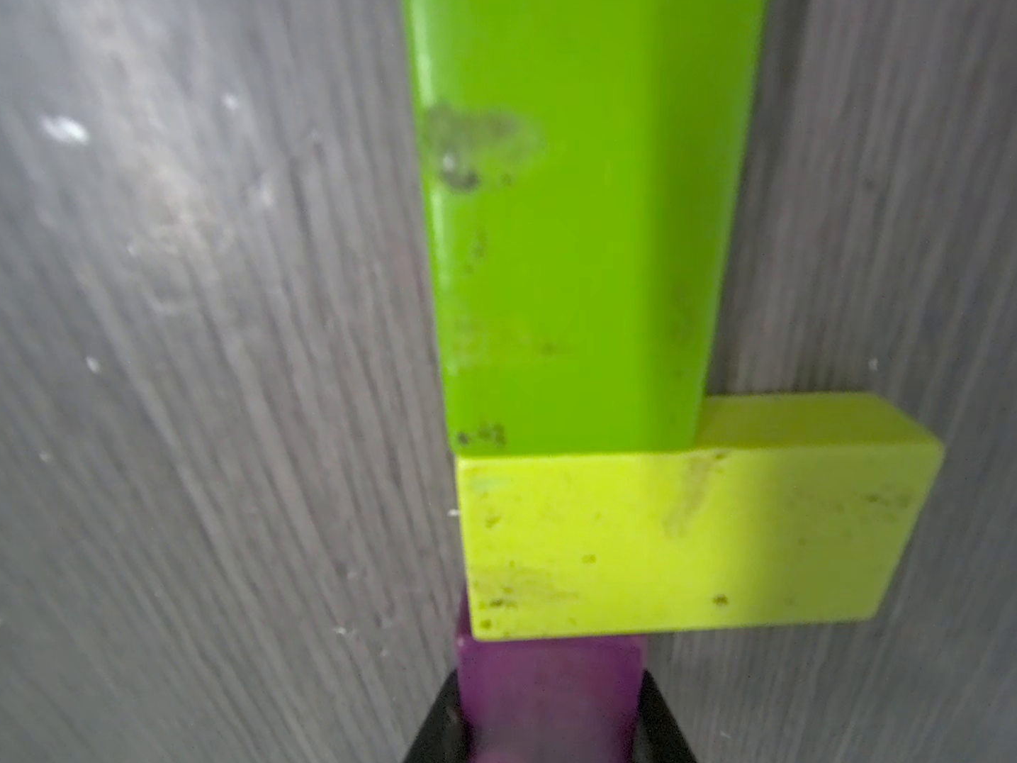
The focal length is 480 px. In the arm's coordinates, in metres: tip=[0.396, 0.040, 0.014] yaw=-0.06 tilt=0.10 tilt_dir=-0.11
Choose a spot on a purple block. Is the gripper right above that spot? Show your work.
Purple block: at (546, 670)
Going straight down, the gripper lands at: (559, 692)
Offset right in the image ≈ -0.003 m
Offset up in the image ≈ 0.024 m
Image right, in the arm's axes = (cos(yaw), sin(yaw)) = (cos(-0.06), sin(-0.06)) = (0.998, -0.060)
Image up, in the arm's axes = (-sin(yaw), cos(yaw)) = (0.060, 0.998)
Move = offset right × image right + offset up × image up = -0.003 × (0.998, -0.060) + 0.024 × (0.060, 0.998) = (-0.002, 0.024) m
New position = tip + move = (0.396, 0.040) + (-0.002, 0.024) = (0.394, 0.064) m
Length of the move = √((-0.002)² + 0.024²) = 0.024 m
Lined up (within 0.02 m)? 0.024 ≥ 0.02, so no
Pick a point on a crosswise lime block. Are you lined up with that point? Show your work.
Crosswise lime block: at (686, 537)
Going straight down, the gripper lands at: (559, 692)
Offset right in the image ≈ 0.014 m
Offset up in the image ≈ 0.049 m
Image right, in the arm's axes = (cos(yaw), sin(yaw)) = (cos(-0.06), sin(-0.06)) = (0.998, -0.060)
Image up, in the arm's axes = (-sin(yaw), cos(yaw)) = (0.060, 0.998)
Move = offset right × image right + offset up × image up = 0.014 × (0.998, -0.060) + 0.049 × (0.060, 0.998) = (0.017, 0.048) m
New position = tip + move = (0.396, 0.040) + (0.017, 0.048) = (0.413, 0.088) m
Length of the move = √(0.017² + 0.048²) = 0.051 m
Lined up (within 0.02 m)? 0.051 ≥ 0.02, so no
